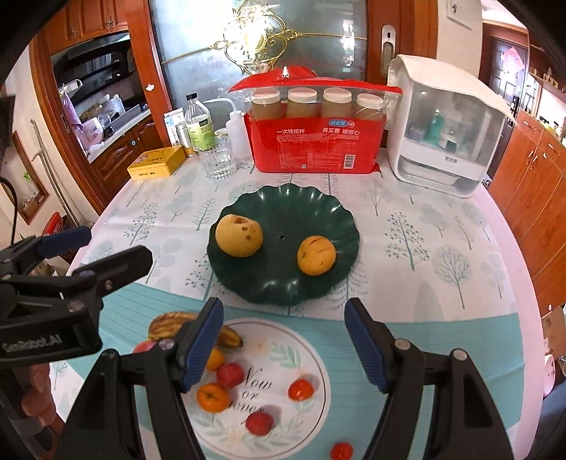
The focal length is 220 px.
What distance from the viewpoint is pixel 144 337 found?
0.263 meters

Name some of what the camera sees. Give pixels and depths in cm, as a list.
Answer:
- red fruit [301,389]: 20.2 cm

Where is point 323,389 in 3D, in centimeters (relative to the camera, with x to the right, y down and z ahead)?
(4.8, 17.8, 21.8)

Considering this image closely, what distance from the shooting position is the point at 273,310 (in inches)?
11.33

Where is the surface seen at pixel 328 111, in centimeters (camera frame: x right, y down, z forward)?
(8.3, -24.7, 34.7)

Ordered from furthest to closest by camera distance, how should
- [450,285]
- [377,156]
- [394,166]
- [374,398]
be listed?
[377,156] > [394,166] > [450,285] > [374,398]

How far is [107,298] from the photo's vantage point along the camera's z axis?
1.006ft

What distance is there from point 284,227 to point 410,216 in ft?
0.830

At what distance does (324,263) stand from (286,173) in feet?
0.904

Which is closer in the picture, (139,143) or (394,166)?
(394,166)

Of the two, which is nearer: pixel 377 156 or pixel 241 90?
pixel 241 90

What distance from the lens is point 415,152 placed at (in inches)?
14.16

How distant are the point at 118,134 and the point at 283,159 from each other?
4.609ft

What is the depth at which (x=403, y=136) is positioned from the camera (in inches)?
13.95

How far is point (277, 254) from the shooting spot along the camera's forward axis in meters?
0.338

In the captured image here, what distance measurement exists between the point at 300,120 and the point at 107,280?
39.1cm

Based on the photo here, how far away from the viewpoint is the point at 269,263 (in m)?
0.329

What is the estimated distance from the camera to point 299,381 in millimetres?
210
